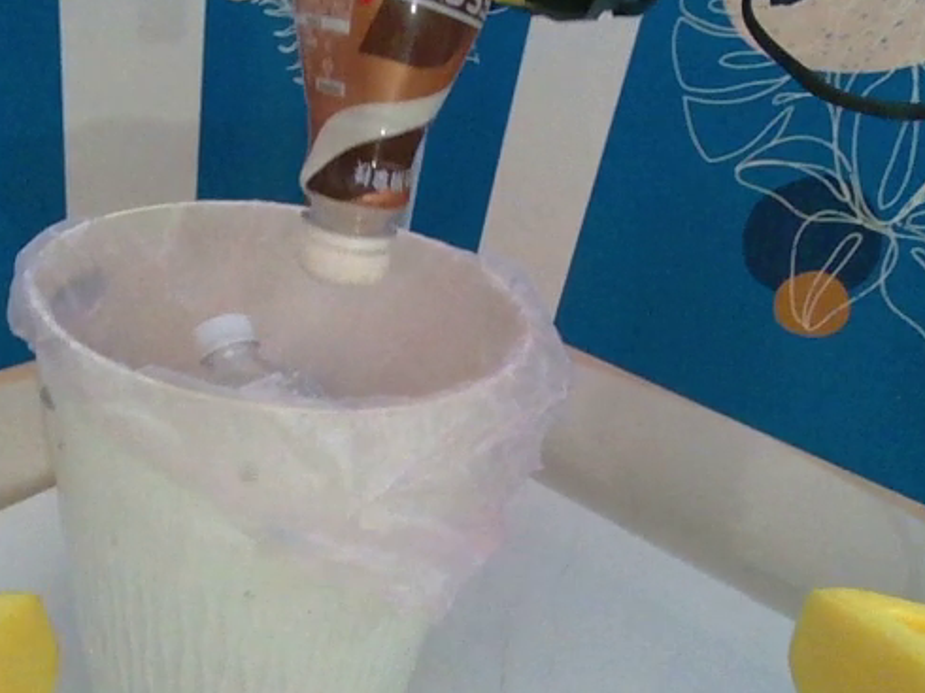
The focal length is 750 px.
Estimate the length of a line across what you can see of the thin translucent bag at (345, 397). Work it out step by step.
Actual size ≈ 25.7 cm
Opposite edges: (16, 280), (537, 465)
Apparent size = √((537 − 16)² + (465 − 280)²) = 553 px
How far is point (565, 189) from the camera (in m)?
0.763
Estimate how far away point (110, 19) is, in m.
0.535
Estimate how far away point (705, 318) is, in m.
0.714
